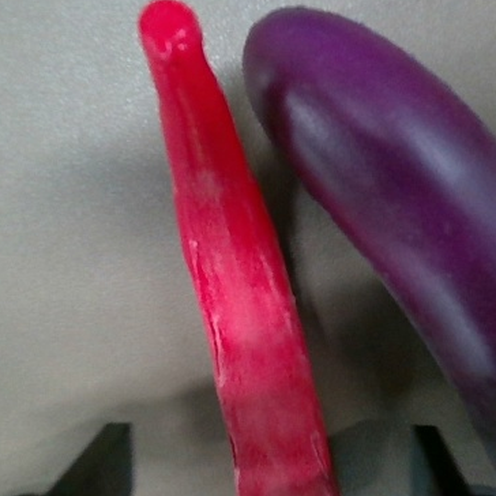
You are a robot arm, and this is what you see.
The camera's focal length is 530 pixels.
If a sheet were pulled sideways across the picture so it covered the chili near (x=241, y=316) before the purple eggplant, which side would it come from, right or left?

left

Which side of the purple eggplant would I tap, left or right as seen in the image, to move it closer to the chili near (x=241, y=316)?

right

